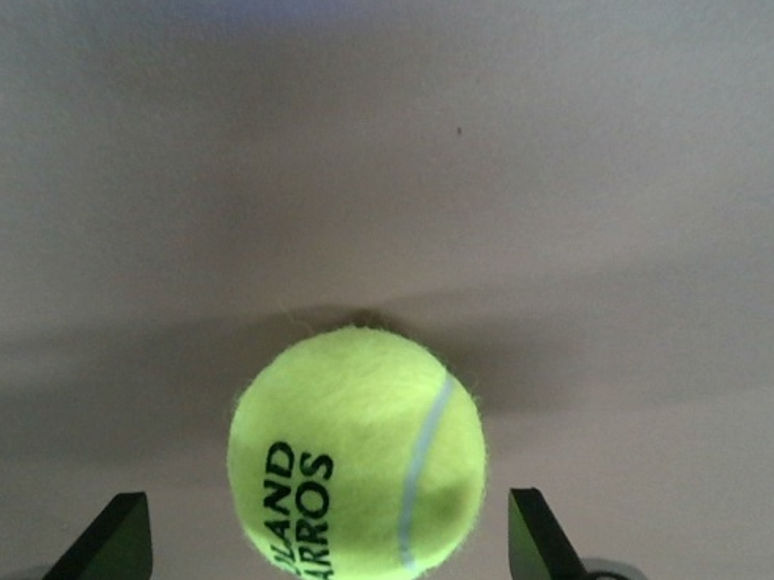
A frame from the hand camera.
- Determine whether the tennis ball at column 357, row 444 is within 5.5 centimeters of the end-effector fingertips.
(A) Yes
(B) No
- A
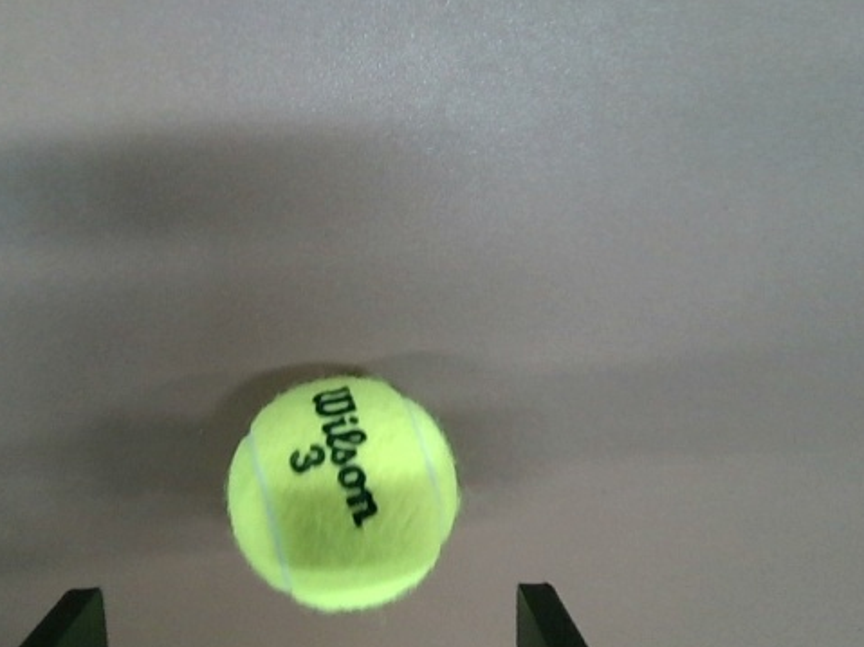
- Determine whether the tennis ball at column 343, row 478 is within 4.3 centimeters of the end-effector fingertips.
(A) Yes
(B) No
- A
